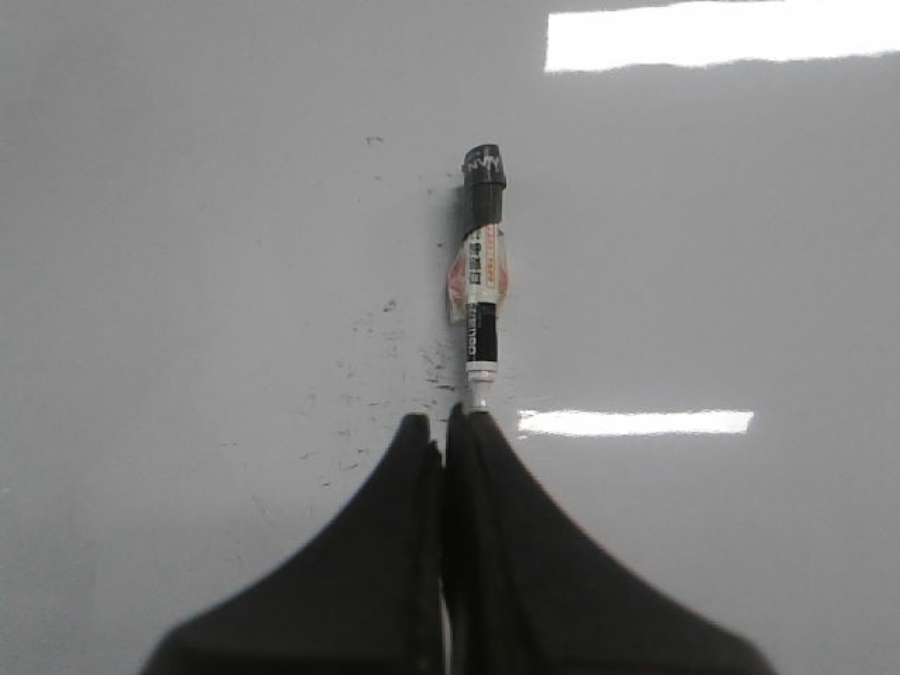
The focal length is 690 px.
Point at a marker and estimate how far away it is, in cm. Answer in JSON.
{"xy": [480, 267], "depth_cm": 32.7}
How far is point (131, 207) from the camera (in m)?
0.364
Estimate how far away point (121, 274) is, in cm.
35.7
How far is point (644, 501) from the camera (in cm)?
32.8
